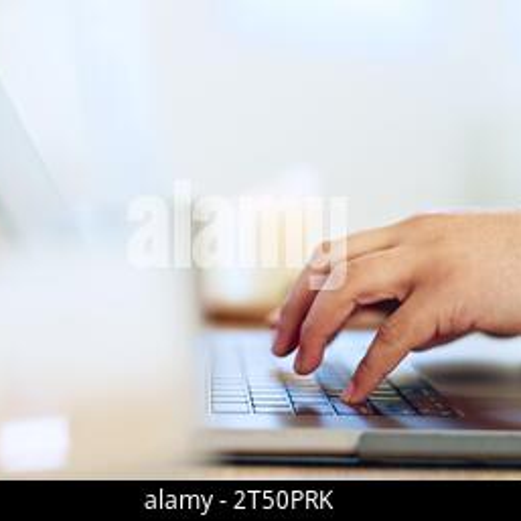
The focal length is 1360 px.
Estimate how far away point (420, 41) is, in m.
0.751
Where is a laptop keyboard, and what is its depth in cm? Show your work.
Location: (307, 394)
Edges: (209, 378), (455, 412)
Span in the image = √((455 - 209)² + (412 - 378)²) = 248 px
Real span ≈ 11.5 cm
Distance = focal length · real span / span in the image = 1360 · 11.5 / 248 = 63.1 cm
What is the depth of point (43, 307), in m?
0.634
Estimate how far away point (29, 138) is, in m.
0.627
